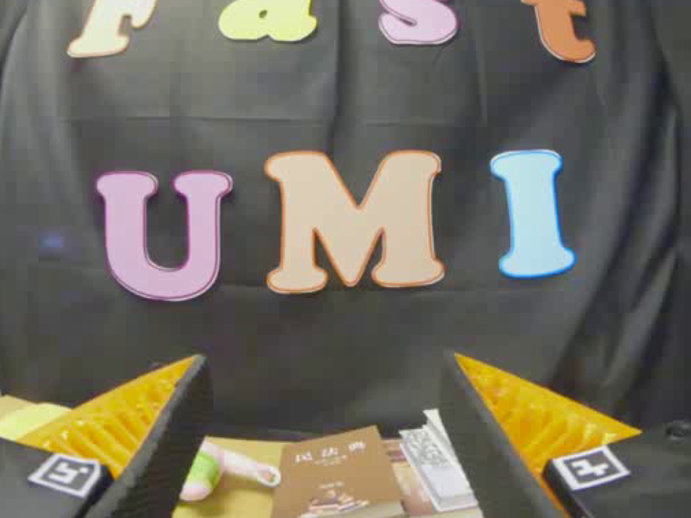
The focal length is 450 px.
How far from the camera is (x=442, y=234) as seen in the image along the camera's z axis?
0.91m

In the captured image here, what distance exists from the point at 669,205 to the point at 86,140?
140.0cm

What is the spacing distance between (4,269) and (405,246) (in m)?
0.92

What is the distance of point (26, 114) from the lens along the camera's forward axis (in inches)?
33.76

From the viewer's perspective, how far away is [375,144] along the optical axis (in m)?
0.91

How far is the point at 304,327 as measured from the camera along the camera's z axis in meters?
0.91

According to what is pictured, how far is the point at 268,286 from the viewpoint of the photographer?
90.7 centimetres

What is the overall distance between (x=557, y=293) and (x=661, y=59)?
0.80m

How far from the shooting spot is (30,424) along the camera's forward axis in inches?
20.72

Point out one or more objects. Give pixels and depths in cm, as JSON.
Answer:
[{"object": "brown book", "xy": [334, 481], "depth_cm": 55.3}]

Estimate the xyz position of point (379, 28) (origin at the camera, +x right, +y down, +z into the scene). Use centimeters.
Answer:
(8.5, -61.3, 91.6)

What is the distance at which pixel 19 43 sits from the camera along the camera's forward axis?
84.1 centimetres

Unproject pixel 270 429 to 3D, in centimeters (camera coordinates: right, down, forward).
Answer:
(-15.6, 43.0, 89.9)

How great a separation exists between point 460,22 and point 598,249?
0.70 meters

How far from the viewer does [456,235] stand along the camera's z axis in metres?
0.92
